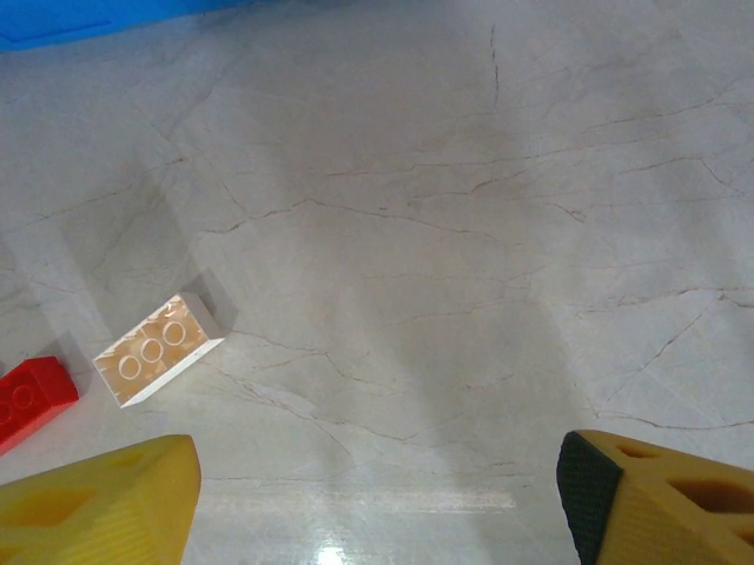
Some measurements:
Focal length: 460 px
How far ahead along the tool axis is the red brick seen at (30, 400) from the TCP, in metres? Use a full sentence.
Projected onto the approach axis, the distance from the fingertips to the red brick seen at (30, 400) comes to 0.135 m.
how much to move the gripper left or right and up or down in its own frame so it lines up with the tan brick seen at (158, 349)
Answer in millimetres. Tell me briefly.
You'd move 117 mm to the left and 69 mm down.
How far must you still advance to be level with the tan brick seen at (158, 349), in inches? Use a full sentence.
The approach-axis offset between the TCP and the tan brick seen at (158, 349) is 5.5 in.
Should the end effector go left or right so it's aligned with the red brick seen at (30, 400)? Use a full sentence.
The red brick seen at (30, 400) lies to the gripper's left.
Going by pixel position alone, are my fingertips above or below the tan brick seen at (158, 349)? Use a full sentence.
The fingertips appear below the tan brick seen at (158, 349) in the photo.
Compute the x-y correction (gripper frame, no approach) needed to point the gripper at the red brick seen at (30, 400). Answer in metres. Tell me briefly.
You'd move 0.195 m to the left and 0.101 m down.
